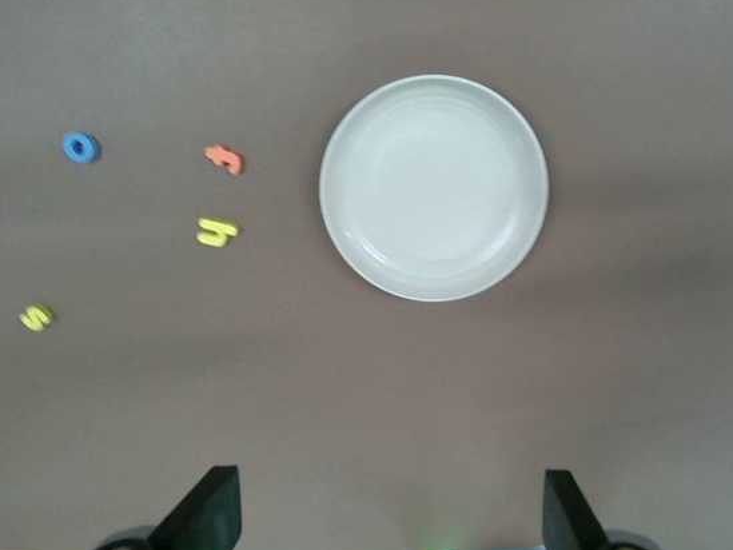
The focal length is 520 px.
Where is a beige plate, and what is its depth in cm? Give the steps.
Pixel: (435, 186)
Edge pixels: (319, 188), (548, 188)
Size in pixels = 548 − 319 = 229 px
Actual size ≈ 19.9 cm
Depth = focal length × actual size ÷ size in pixels = 520 × 19.9 ÷ 229 = 45.2 cm
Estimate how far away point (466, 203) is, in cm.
47.8
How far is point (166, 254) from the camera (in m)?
0.493
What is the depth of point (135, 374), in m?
0.541
